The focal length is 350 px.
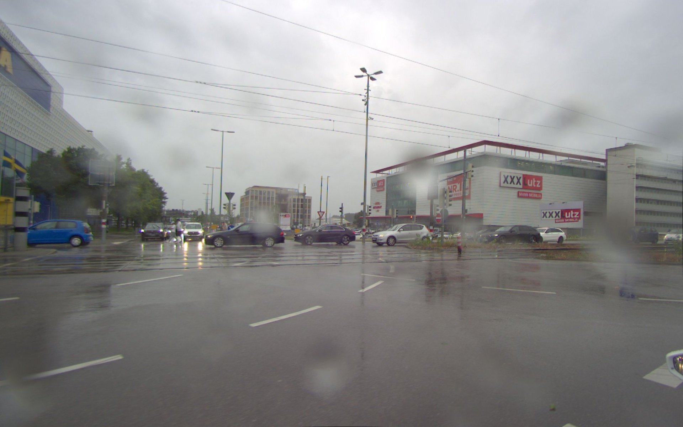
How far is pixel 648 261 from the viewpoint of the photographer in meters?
13.5

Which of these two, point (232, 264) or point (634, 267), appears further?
point (232, 264)

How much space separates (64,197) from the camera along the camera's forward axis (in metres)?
42.9

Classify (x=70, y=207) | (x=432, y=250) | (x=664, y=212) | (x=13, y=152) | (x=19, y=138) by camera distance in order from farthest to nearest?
(x=19, y=138) > (x=13, y=152) > (x=70, y=207) > (x=432, y=250) > (x=664, y=212)

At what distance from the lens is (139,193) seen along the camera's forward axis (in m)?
72.1

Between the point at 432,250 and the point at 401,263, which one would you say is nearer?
the point at 401,263

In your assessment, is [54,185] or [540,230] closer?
[540,230]

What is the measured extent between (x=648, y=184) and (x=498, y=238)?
11020mm

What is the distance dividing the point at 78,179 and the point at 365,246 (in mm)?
36071

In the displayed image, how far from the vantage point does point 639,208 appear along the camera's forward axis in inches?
548

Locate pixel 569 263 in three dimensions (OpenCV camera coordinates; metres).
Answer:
(9.63, 1.96, 14.97)

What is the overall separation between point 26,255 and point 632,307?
74.1ft

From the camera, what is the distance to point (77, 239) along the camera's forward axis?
19.5 metres

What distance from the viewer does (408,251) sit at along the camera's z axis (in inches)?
815

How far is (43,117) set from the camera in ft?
245

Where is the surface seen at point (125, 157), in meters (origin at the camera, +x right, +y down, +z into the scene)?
(-44.21, -11.41, 70.92)

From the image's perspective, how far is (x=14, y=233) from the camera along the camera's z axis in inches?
553

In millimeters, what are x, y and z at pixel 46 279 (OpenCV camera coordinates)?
(-6289, 1295, 7404)

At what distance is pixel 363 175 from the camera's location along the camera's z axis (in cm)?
3029

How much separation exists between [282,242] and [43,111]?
8392 centimetres

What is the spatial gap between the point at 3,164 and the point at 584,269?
5905 cm

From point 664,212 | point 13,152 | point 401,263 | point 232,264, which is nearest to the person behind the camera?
point 401,263

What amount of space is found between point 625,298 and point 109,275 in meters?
18.0
